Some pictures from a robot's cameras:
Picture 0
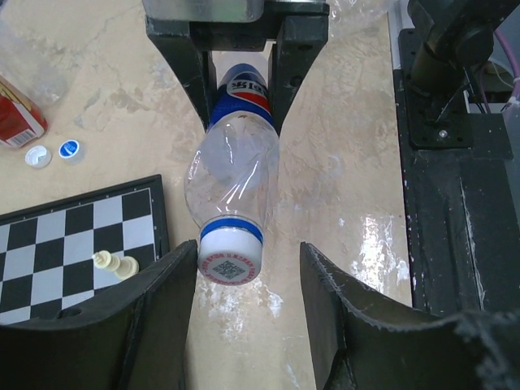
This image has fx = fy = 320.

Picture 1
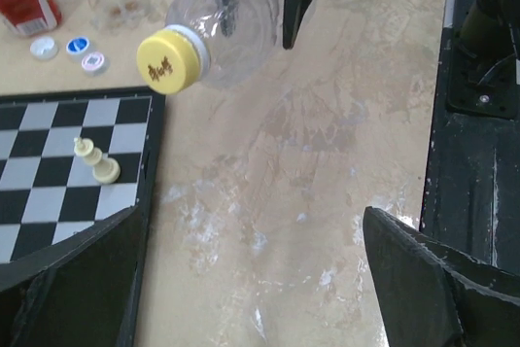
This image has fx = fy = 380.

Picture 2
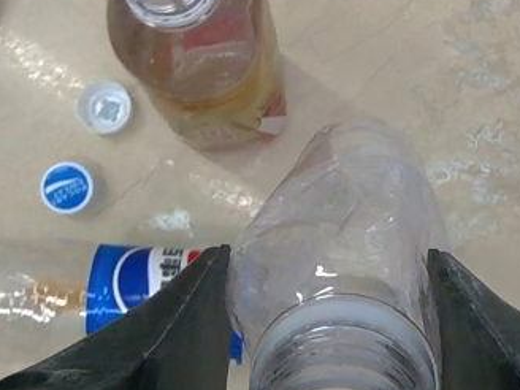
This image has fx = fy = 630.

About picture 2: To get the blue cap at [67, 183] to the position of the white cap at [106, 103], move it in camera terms 17 mm right, 46 mm up and 13 mm forward.
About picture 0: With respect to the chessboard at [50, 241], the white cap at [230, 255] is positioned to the right in the frame.
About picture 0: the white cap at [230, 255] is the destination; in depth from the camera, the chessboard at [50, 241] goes closer
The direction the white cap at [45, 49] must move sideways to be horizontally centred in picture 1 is right.
